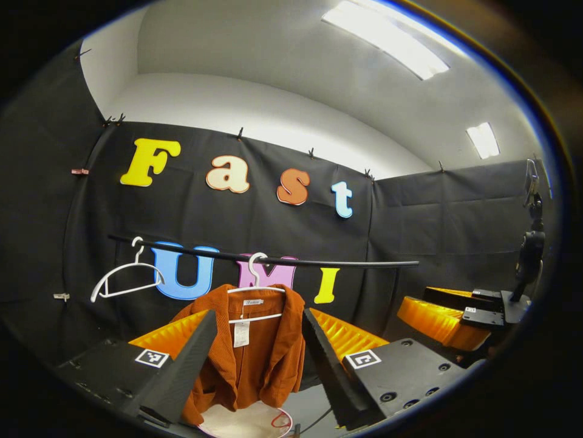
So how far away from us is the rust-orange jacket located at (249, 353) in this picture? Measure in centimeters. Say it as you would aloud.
Forty-two centimetres
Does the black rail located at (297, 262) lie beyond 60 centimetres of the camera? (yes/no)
No
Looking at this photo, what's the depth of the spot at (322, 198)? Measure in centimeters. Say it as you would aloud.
One hundred twenty-one centimetres
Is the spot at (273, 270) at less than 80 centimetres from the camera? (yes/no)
No
